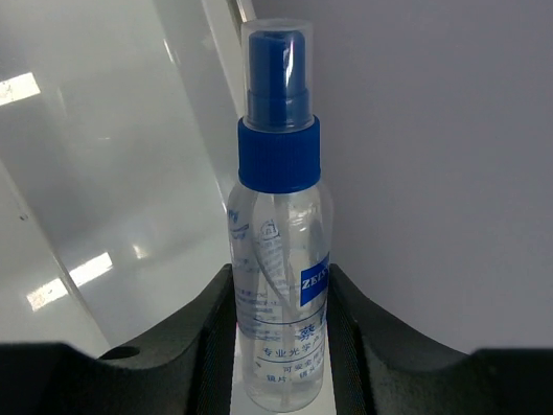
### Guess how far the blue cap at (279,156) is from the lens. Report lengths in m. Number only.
0.106

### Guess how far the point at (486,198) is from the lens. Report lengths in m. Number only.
0.209

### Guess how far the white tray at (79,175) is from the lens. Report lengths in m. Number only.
0.181

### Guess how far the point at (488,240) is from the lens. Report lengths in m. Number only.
0.221

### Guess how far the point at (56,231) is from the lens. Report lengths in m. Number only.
0.178

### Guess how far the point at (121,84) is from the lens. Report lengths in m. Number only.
0.186

